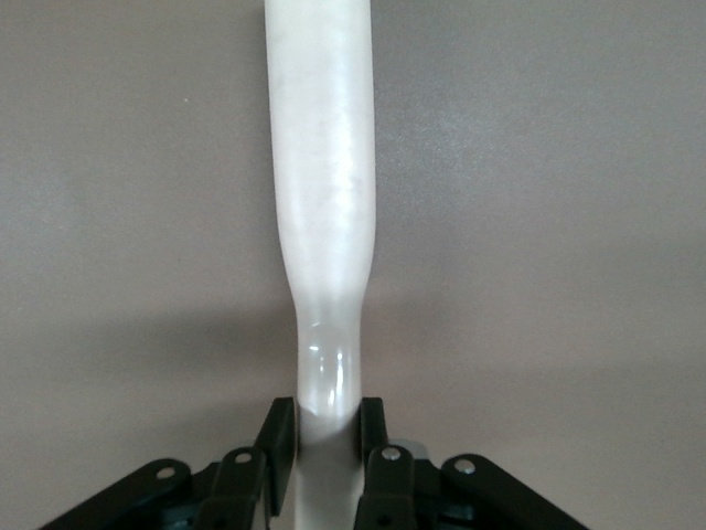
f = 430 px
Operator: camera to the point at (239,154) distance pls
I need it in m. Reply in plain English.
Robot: The camera is separated from the point at (239,154) by 0.201 m.
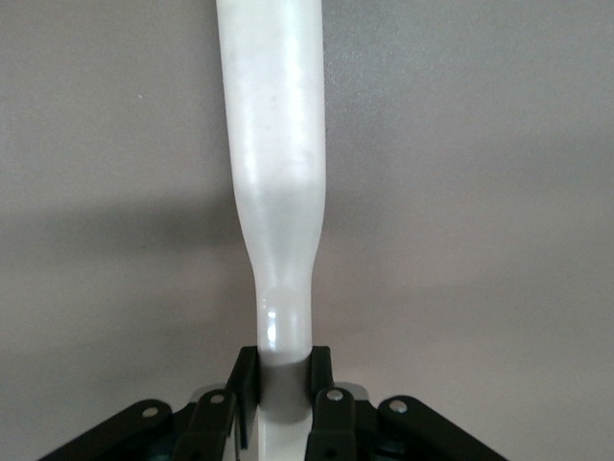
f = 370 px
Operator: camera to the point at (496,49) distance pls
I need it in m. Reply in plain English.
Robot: The camera is separated from the point at (496,49) by 0.182 m.
